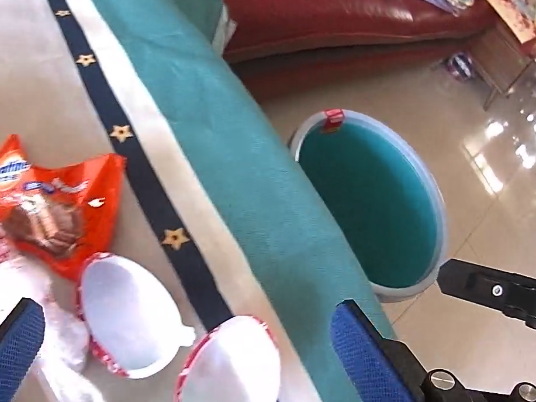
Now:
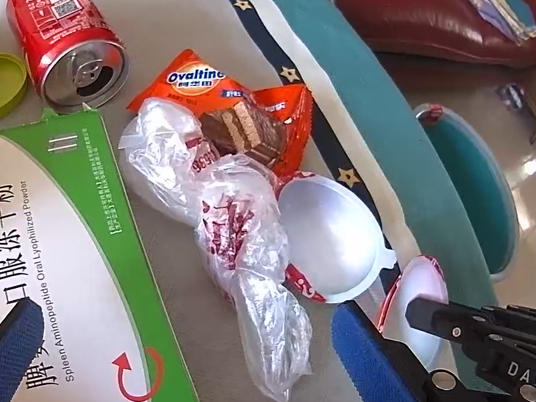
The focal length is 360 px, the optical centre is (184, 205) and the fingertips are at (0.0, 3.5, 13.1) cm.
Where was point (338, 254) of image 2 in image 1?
[138, 331]
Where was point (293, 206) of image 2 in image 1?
[96, 287]
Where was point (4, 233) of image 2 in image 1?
out of view
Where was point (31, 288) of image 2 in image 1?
out of view
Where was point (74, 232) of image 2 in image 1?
out of view
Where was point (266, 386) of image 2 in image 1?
out of view
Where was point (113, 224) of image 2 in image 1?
out of view
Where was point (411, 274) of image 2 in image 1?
[218, 344]
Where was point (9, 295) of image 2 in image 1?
out of view
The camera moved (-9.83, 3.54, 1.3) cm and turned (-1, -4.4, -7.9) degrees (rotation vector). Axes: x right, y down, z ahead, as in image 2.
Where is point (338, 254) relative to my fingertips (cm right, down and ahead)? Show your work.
Match in image 1: (138, 331)
Lens distortion: large, but it has little effect on this depth
Without the rotation = (138, 331) rotated by (1, 4.4, 7.9) degrees = (150, 317)
Parallax in x = 150 - 338 = -188 px
Pixels from centre = 150 - 184 = -34 px
Depth = (focal length * move right - pixels from centre * move ahead) / parallax = (360 * (-9.83) - (-34) * 1.3) / (-188) = (-3538.8 - (-44.2)) / (-188) = -3494.6 / (-188) = 18.6 cm
Right of the camera: about 8.6 cm
Down from the camera: about 2.7 cm
Offset = (right, down, depth) - fingertips = (8.6, 2.7, 18.6) - (0.0, 3.5, 13.1) = (8.6, -0.8, 5.5) cm
Between the fingers? no
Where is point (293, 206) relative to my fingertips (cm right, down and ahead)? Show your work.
Match in image 1: (96, 287)
Lens distortion: small
Without the rotation = (96, 287) rotated by (1, 4.4, 7.9) degrees = (115, 268)
Parallax in x = 115 - 293 = -178 px
Pixels from centre = 115 - 184 = -69 px
Depth = (focal length * move right - pixels from centre * move ahead) / parallax = (360 * (-9.83) - (-69) * 1.3) / (-178) = (-3538.8 - (-89.7)) / (-178) = -3449.1 / (-178) = 19.4 cm
Right of the camera = (x - centre x) * depth / focal length = (293 - 184) * 19.4 / 360 = 5.9 cm
Down from the camera = (y - centre y) * depth / focal length = (206 - 205) * 19.4 / 360 = 0.1 cm
Offset = (right, down, depth) - fingertips = (5.9, 0.1, 19.4) - (0.0, 3.5, 13.1) = (5.9, -3.4, 6.3) cm
Between the fingers? no
